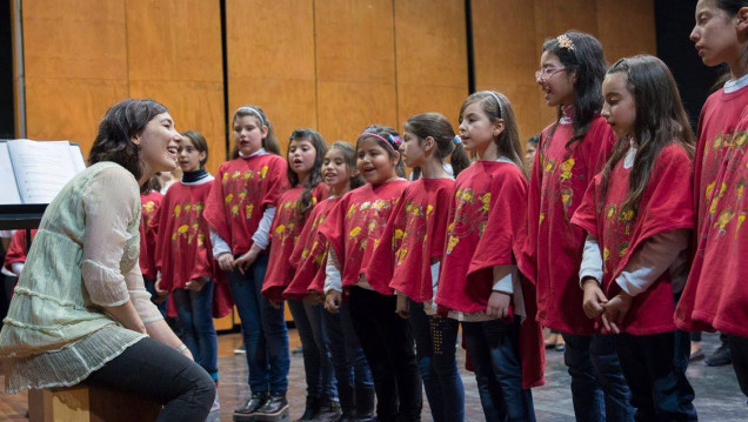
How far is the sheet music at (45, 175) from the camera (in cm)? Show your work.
Endpoints: (11, 168), (85, 168)
Real span ≈ 33.0 cm
Span in pixels = 85 - 11 = 74 px
Focal length ≈ 840 px
Distance from the camera = focal length × real span / span in pixels = 840 × 33.0 / 74 = 374.6 cm
